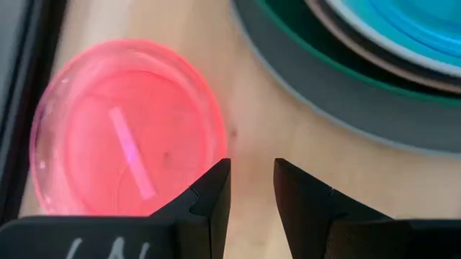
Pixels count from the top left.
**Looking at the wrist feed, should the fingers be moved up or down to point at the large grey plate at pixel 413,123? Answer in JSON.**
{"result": "up"}

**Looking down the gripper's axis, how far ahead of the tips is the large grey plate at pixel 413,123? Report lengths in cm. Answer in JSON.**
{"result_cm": 1.3}

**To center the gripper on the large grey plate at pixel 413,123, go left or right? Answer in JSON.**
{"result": "right"}

